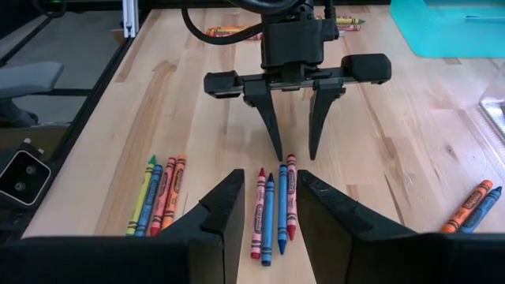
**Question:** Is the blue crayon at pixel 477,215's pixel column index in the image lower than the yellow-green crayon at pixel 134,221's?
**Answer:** no

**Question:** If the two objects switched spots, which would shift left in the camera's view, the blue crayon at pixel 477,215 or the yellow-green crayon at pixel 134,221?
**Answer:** the blue crayon

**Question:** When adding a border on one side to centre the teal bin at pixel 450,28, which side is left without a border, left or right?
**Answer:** left

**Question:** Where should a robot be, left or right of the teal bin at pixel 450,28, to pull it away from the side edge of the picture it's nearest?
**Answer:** left

